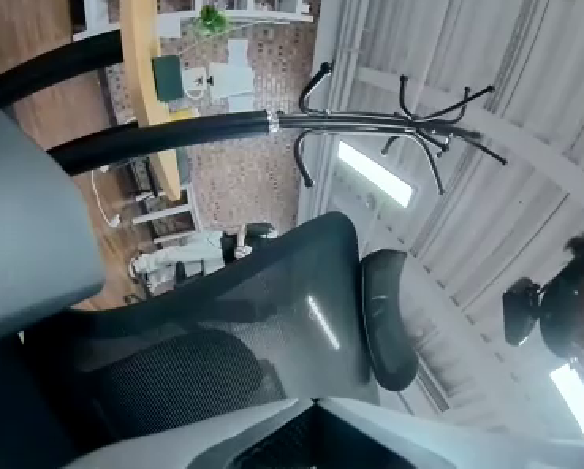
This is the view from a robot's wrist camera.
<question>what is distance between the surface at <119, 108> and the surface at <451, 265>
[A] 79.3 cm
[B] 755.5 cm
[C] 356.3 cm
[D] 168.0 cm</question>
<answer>C</answer>
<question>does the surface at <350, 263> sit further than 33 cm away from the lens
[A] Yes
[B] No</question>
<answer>A</answer>
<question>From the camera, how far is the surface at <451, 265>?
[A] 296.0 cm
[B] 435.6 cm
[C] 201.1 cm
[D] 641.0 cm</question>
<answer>C</answer>
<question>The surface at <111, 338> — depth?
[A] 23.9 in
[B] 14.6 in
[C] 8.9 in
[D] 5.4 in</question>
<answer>C</answer>
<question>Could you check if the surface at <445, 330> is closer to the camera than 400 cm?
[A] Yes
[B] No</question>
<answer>A</answer>
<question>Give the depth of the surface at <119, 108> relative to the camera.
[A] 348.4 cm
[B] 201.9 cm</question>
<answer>B</answer>
